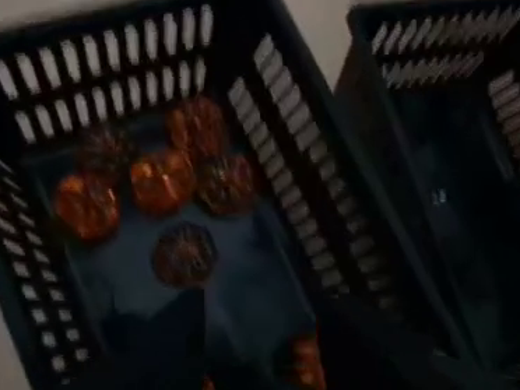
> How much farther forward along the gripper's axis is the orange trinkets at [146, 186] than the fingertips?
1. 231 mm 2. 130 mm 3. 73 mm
3
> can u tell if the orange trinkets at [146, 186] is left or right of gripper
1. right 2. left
2
